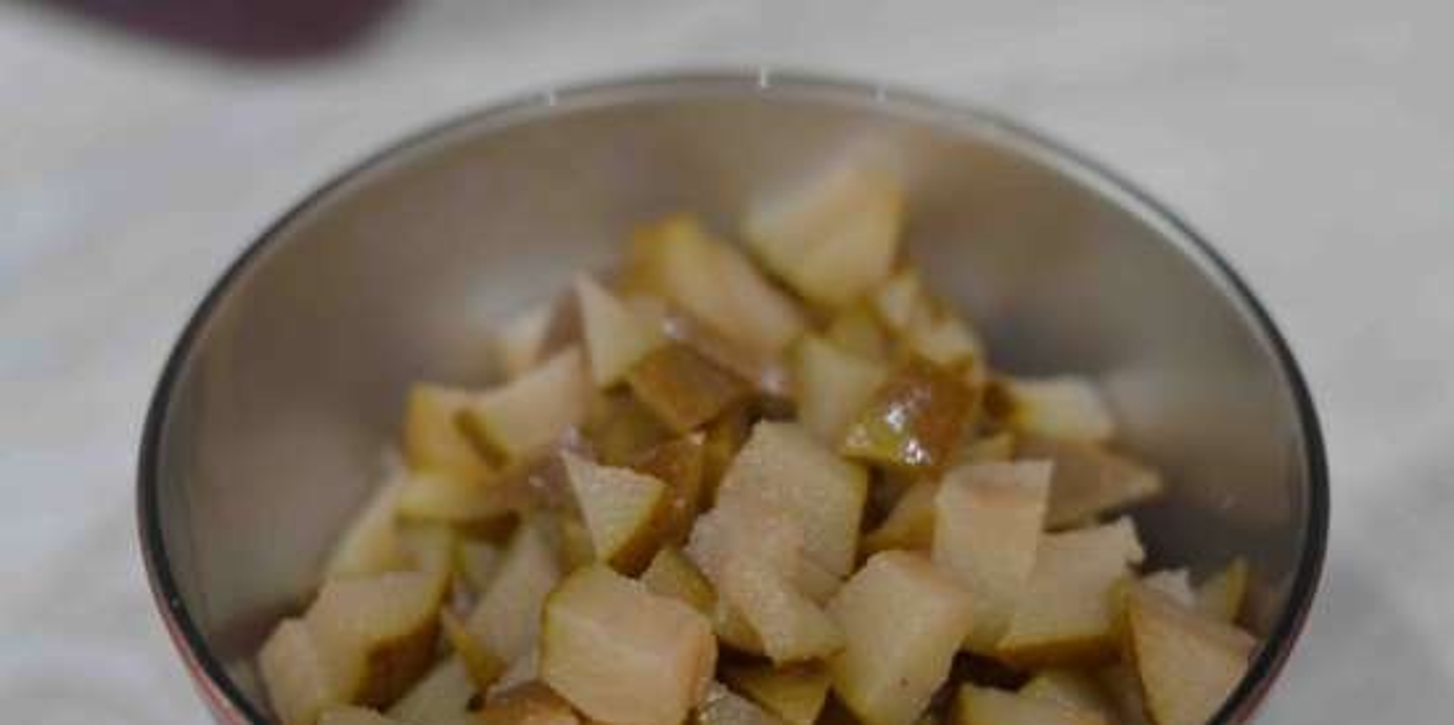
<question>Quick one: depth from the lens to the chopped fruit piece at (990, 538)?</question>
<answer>~290 millimetres</answer>
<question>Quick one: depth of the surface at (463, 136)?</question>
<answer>~330 millimetres</answer>
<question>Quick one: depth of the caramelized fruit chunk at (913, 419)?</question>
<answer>~300 millimetres</answer>
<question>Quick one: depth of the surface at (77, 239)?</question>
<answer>~375 millimetres</answer>
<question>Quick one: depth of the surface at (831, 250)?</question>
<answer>~338 millimetres</answer>
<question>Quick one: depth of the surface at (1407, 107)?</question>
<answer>~395 millimetres</answer>
